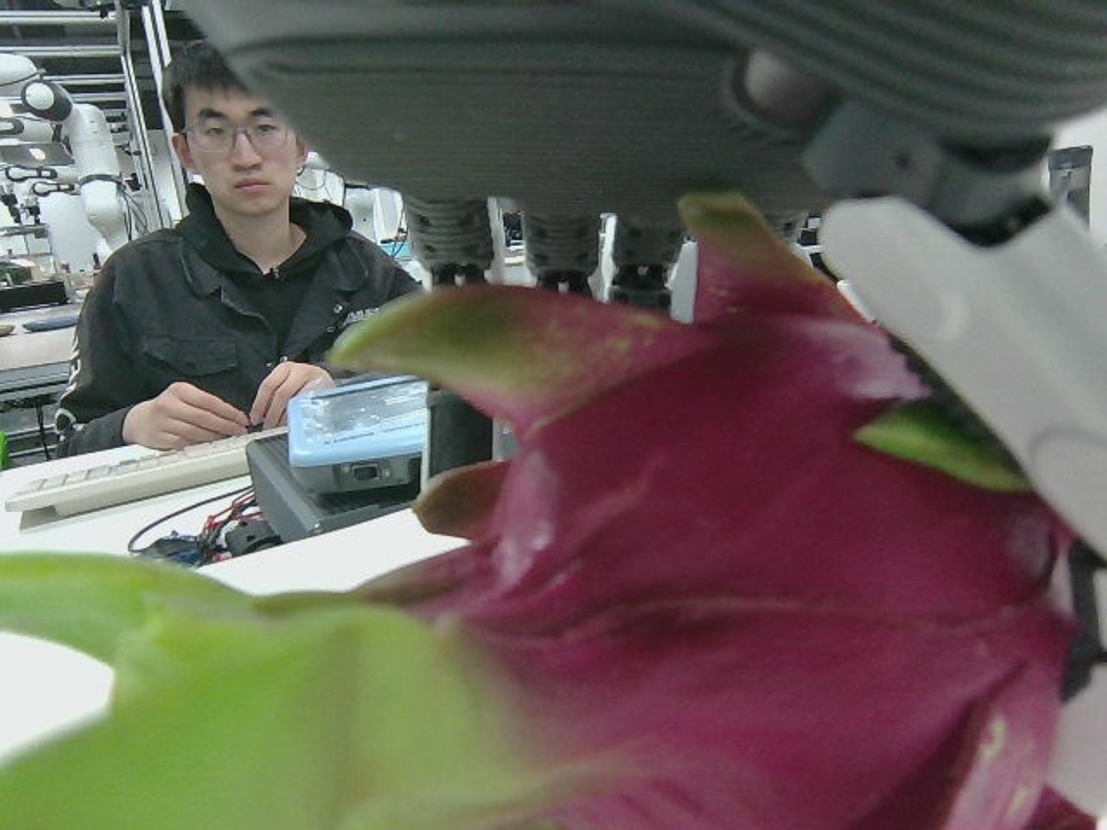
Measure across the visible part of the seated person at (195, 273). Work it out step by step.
Actual size ~ 50.6 cm
Edges: (57, 412), (303, 166)
Apparent size = sqrt((303 - 57)**2 + (412 - 166)**2) = 348 px
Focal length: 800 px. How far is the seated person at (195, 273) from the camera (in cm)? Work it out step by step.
Distance from the camera = focal length * actual size / apparent size = 800 * 50.6 / 348 = 116.3 cm
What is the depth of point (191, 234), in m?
1.190
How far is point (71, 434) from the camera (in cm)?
112.8
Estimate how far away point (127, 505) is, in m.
0.728
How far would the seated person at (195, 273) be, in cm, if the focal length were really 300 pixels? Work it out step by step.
Distance from the camera = focal length * actual size / apparent size = 300 * 50.6 / 348 = 43.6 cm
